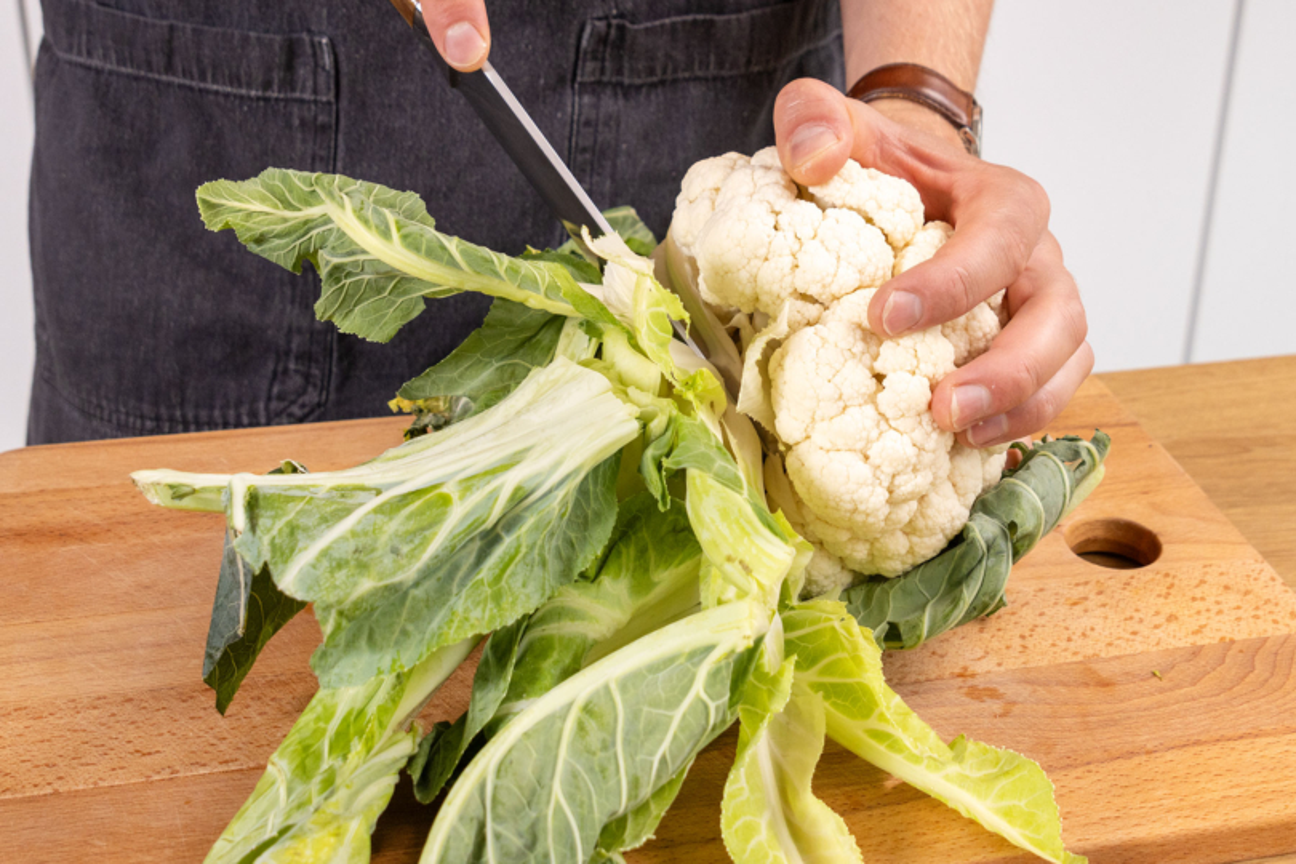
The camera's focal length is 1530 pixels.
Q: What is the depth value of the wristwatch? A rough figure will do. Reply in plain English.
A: The wristwatch has a depth from the camera of 60 centimeters.
